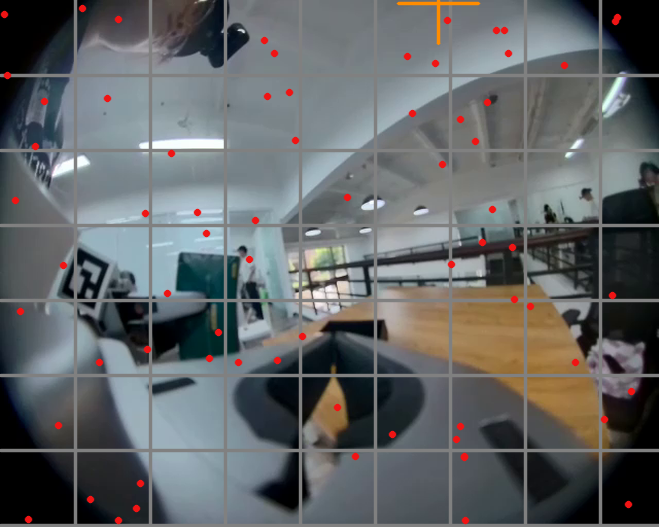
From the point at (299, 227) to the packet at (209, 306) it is 6.61 m.
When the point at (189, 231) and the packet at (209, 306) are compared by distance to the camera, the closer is the packet at (209, 306).
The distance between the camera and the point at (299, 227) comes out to 6.49 m.
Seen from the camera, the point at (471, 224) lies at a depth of 4.95 m.
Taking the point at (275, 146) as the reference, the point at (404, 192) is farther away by 3.56 m.
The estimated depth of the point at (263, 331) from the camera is 1.54 m.
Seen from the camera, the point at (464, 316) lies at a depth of 0.48 m.
